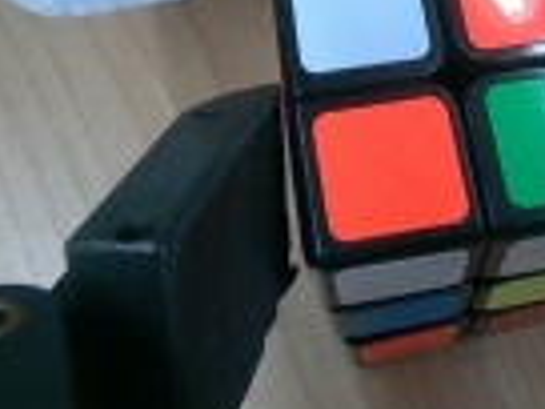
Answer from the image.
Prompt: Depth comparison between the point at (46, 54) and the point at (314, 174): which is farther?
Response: The point at (46, 54) is deeper.

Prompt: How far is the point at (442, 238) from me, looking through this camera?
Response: Looks like 7.6 centimetres.

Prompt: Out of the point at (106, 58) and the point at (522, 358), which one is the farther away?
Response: The point at (106, 58) is further away.

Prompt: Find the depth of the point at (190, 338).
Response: That's 7.1 centimetres.

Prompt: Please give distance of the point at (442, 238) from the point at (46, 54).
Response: Straight line: 10.8 centimetres.

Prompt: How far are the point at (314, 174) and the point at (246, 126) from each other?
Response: Around 0.9 centimetres.

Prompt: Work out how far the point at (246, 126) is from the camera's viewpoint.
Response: Somewhere near 8.3 centimetres.

